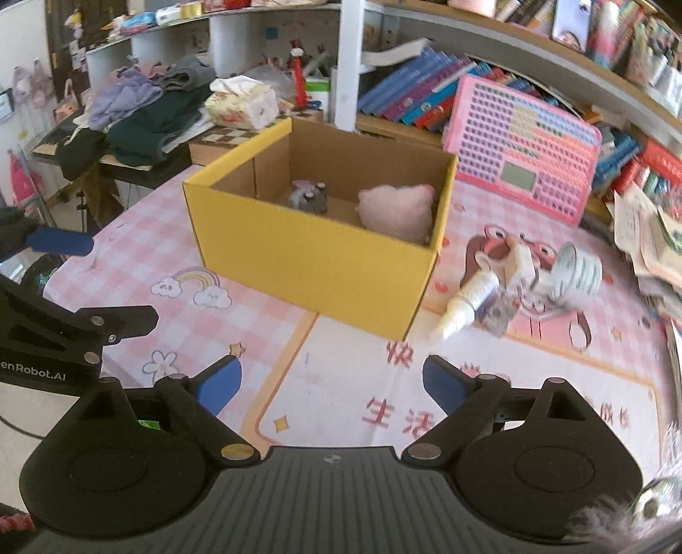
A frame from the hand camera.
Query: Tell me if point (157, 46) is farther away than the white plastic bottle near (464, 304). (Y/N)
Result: Y
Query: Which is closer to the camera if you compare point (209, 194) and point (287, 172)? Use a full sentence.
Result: Checking point (209, 194) against point (287, 172), the one with less depth is point (209, 194).
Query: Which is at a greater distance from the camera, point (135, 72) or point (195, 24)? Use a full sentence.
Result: For point (135, 72) versus point (195, 24), the deeper object is point (195, 24).
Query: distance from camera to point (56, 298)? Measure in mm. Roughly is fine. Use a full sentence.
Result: Measured from the camera, point (56, 298) is 310 millimeters away.
